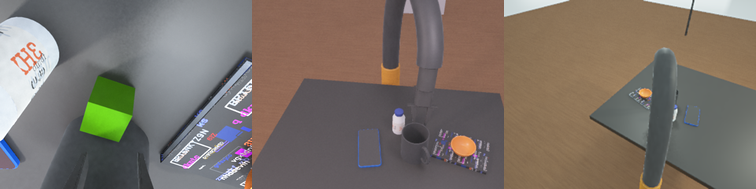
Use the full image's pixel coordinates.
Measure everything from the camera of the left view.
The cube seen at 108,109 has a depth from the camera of 13.2 cm.
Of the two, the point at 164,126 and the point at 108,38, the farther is the point at 164,126.
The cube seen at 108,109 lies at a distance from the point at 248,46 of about 9.8 cm.
